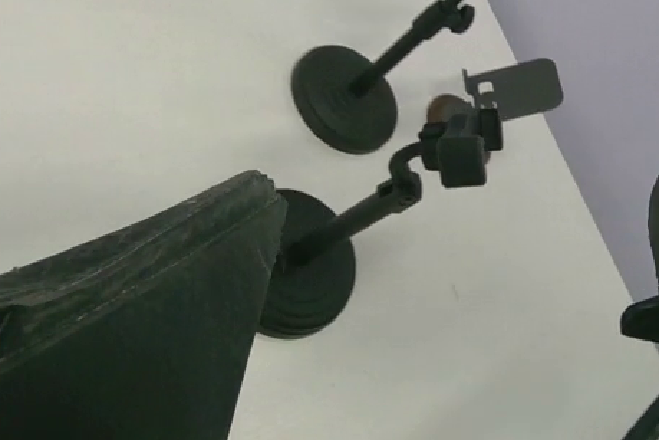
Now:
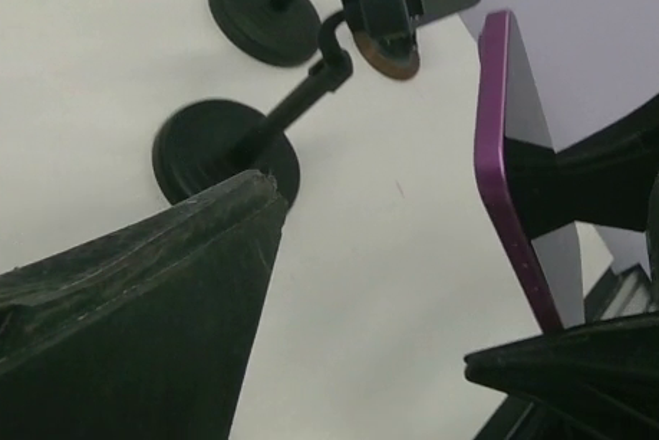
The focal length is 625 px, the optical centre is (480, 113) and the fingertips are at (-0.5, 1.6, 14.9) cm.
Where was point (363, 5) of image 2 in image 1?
[439, 145]
